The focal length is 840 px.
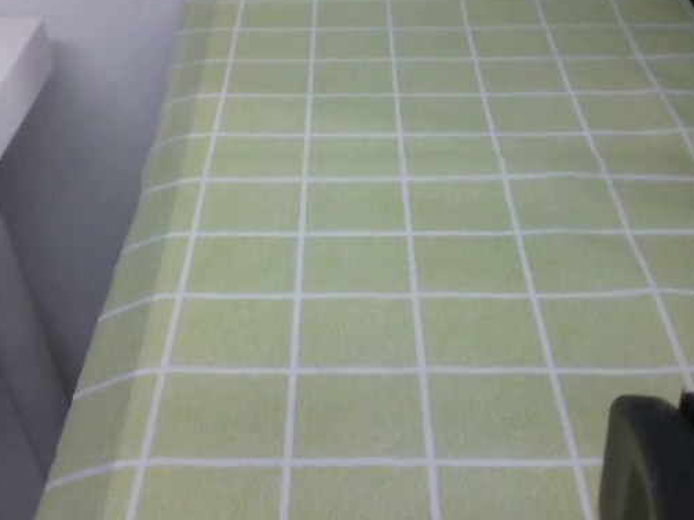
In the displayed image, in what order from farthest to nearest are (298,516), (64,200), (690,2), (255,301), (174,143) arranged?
(64,200)
(690,2)
(174,143)
(255,301)
(298,516)

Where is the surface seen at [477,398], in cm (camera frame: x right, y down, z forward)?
(4.8, 5.1, 30.8)

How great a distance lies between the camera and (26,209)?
70.5 centimetres

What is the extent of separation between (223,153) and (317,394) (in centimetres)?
17.0

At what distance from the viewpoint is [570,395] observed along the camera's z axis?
1.013 feet

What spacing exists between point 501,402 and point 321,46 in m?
0.295

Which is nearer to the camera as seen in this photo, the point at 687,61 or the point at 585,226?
the point at 585,226

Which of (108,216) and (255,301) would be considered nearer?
(255,301)

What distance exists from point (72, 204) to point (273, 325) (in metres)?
0.422

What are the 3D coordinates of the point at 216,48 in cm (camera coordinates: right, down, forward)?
(-8.1, -13.2, 52.2)

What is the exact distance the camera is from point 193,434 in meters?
0.295

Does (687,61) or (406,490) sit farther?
(687,61)

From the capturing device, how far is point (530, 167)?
42.1cm

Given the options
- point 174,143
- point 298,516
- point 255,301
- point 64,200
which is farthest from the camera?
point 64,200

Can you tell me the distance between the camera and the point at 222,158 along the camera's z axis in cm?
42.8

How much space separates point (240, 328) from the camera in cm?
33.5

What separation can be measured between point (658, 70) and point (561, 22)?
0.255 feet

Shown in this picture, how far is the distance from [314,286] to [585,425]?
0.401ft

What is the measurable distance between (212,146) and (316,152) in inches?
2.14

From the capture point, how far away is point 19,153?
2.188 ft

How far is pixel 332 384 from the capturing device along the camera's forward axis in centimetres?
31.3

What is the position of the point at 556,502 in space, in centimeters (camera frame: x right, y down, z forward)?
(6.8, 7.9, 27.5)

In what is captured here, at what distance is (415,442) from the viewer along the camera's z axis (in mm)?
293
